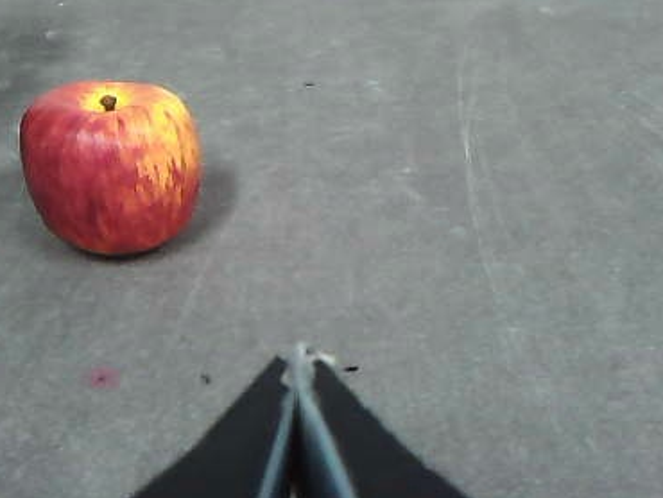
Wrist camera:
> I'm trying to figure out how much farther back pixel 31,38 is than pixel 176,386. Any idea?
Options: 25.2 centimeters | 16.2 centimeters
25.2 centimeters
> Can you tell how far pixel 628,8 is from the camera?
Options: 60.4 centimeters | 42.3 centimeters
60.4 centimeters
> What margin of depth does pixel 620,429 have over pixel 226,482?
Options: 18.8 centimeters | 36.4 centimeters
18.8 centimeters
> For this image, determine the depth of pixel 223,36.
Options: 37.6 centimeters | 17.7 centimeters | 25.8 centimeters | 54.7 centimeters
54.7 centimeters
> How far is pixel 149,269 from me, looking through this camera?
Options: 71.0 centimeters | 148.5 centimeters | 34.0 centimeters | 310.4 centimeters
34.0 centimeters
